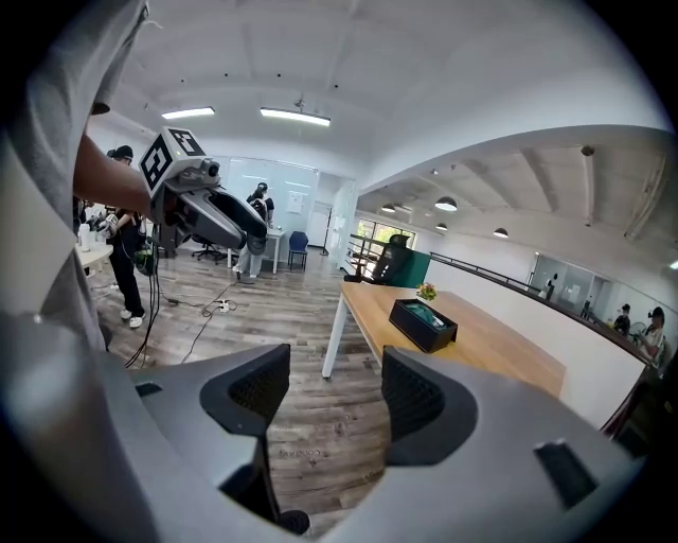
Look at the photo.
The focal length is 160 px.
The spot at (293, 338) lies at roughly 143.3 centimeters from the camera.
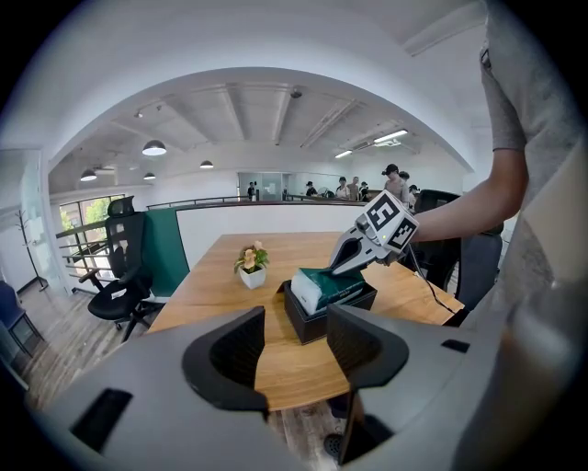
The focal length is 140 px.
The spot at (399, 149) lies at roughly 384.3 centimeters from the camera.
